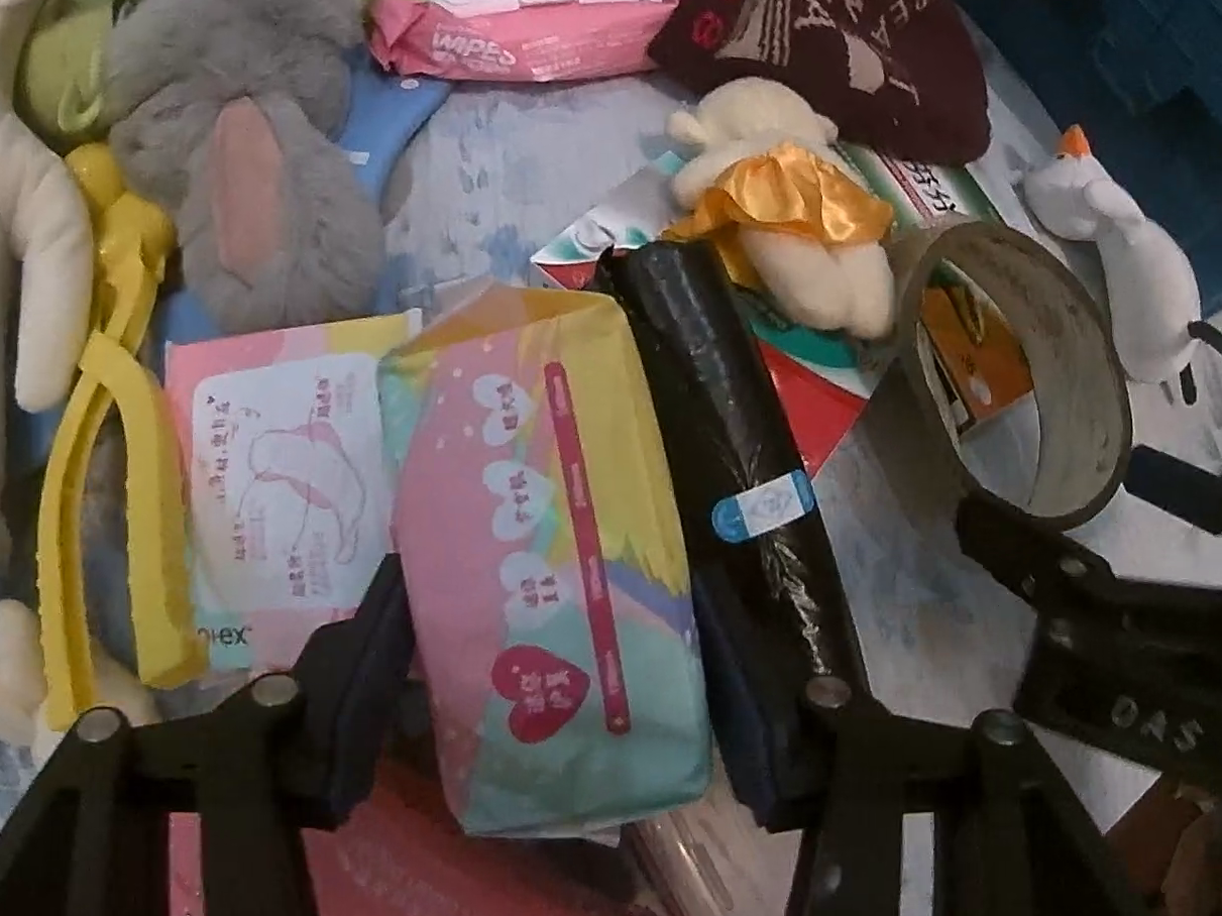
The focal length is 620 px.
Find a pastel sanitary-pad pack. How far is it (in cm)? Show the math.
Location: (548, 529)
Endpoints: (406, 587), (682, 530)
Size in the image = √((682 − 406)² + (587 − 530)²) = 282 px
Physical size ≈ 4.4 cm
Depth = focal length × physical size / size in the image = 620 × 4.4 / 282 = 9.7 cm
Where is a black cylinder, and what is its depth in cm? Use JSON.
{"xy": [740, 448], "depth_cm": 13.3}
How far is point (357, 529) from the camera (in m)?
0.12
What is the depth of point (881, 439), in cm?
18.4
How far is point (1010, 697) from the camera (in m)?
0.15
